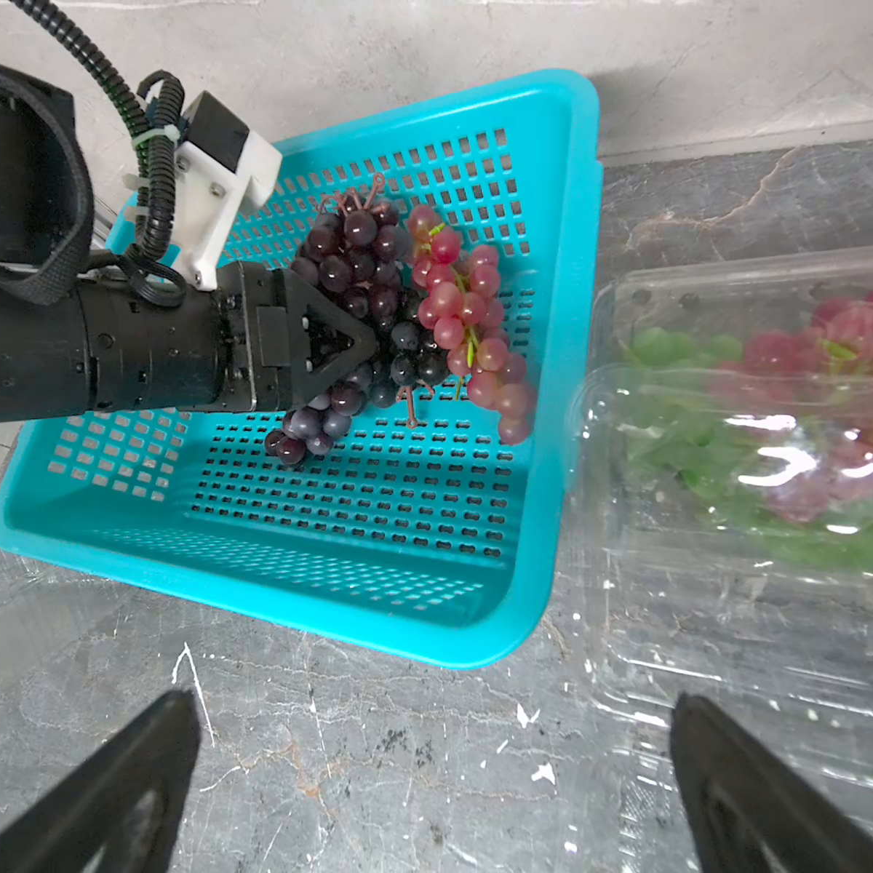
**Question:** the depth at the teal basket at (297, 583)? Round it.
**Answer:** ~22 centimeters

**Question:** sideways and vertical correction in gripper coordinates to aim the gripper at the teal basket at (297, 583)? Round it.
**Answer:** 7 centimeters to the left; 6 centimeters down

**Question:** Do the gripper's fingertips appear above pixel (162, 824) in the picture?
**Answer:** yes

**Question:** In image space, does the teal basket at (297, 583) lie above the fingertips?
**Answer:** yes

